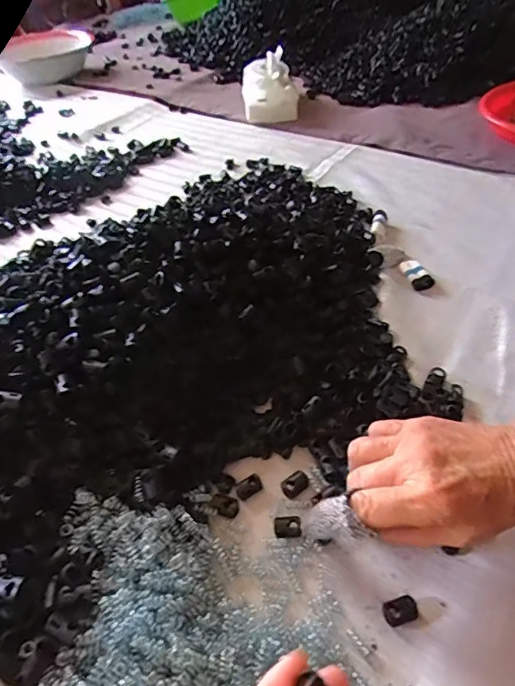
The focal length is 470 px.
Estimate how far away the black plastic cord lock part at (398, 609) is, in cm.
28.4
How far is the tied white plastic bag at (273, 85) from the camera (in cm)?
81.1
